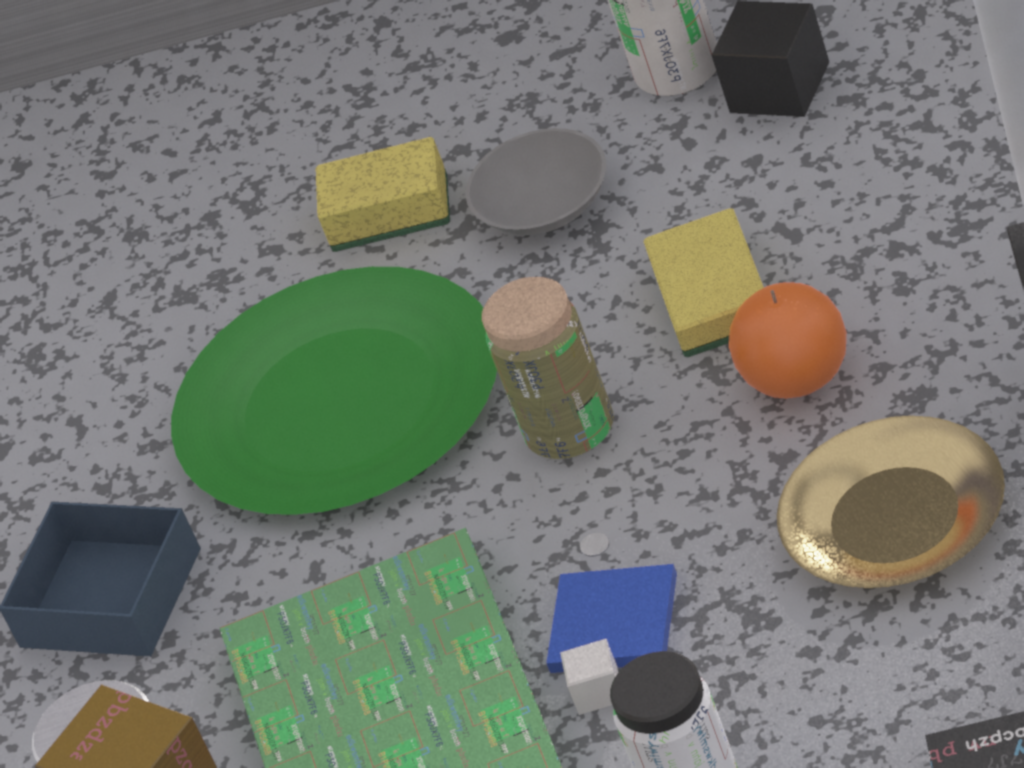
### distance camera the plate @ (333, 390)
2.98 m

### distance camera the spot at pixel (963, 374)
2.83 m

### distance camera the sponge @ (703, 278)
2.92 m

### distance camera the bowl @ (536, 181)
3.08 m

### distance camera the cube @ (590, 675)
2.69 m

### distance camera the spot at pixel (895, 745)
2.62 m

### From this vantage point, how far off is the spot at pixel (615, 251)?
3.01 m

